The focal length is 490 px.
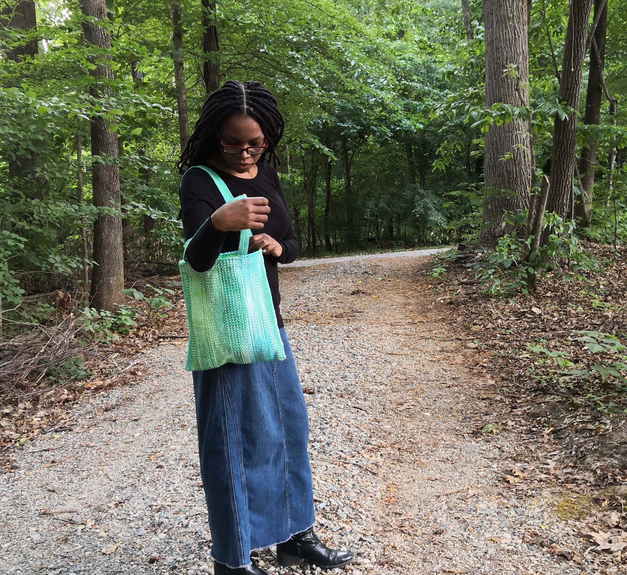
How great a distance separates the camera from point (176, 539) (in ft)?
8.23

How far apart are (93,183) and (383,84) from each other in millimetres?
6755

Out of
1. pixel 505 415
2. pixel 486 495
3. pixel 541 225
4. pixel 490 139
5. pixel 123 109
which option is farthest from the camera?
pixel 490 139

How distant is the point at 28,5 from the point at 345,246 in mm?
12178

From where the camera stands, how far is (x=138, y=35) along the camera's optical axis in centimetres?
841

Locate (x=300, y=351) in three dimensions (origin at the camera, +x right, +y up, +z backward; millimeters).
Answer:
(-145, -722, -5531)

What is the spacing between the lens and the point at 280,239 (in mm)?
1969

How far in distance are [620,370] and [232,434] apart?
3.39m

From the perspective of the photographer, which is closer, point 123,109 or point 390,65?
point 123,109

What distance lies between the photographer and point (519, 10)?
23.1 feet

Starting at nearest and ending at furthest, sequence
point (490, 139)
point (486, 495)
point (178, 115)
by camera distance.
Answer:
point (486, 495), point (490, 139), point (178, 115)

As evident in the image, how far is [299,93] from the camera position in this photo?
387 inches

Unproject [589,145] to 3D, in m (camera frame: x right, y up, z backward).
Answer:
(4.76, 2.45, -8.46)

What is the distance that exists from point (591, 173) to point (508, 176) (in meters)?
3.08

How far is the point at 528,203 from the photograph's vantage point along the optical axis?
7.11m

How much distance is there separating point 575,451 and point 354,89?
10.1 metres

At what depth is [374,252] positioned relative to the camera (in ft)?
53.7

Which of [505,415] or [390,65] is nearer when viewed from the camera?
[505,415]

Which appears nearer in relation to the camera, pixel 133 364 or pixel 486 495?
pixel 486 495

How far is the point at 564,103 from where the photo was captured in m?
6.11

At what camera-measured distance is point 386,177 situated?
17.6 m

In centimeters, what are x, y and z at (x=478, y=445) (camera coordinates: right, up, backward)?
(112, -107, -333)

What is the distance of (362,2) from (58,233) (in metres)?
13.8
